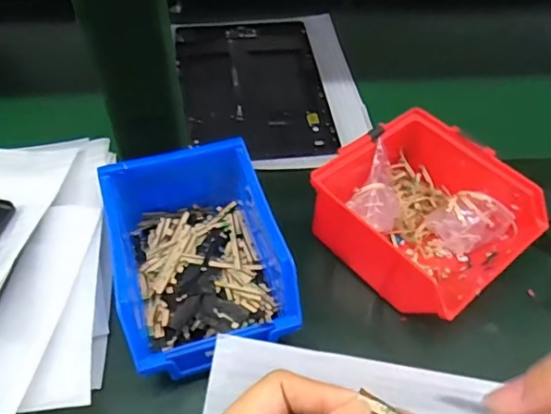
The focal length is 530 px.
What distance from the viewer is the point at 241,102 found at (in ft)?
1.760

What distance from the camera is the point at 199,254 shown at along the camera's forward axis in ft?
1.228

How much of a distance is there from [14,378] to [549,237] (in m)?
0.401

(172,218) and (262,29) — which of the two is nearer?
(172,218)

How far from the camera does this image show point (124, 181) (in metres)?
0.374

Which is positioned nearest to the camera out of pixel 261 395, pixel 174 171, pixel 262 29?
pixel 261 395

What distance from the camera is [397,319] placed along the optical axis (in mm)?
379

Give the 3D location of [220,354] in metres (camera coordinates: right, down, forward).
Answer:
(-0.033, 0.090, 0.320)

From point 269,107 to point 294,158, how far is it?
0.078 meters

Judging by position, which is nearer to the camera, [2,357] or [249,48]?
[2,357]

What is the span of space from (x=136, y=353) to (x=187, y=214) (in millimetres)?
130

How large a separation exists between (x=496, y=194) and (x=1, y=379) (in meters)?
0.359

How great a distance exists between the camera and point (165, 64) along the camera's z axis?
1.152ft

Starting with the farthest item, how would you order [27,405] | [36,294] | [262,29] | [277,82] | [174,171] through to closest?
[262,29], [277,82], [174,171], [36,294], [27,405]

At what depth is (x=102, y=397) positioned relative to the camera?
337 millimetres

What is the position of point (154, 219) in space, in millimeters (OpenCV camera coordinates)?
(-92, 10, 403)

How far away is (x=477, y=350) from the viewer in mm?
363

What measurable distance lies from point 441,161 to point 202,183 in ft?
0.624

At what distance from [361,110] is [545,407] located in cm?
40.7

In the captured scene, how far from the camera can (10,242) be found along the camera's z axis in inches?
13.99

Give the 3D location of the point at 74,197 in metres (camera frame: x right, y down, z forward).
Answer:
(-0.149, -0.007, 0.391)

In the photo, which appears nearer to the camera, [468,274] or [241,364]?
[241,364]

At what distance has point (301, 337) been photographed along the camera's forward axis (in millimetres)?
411
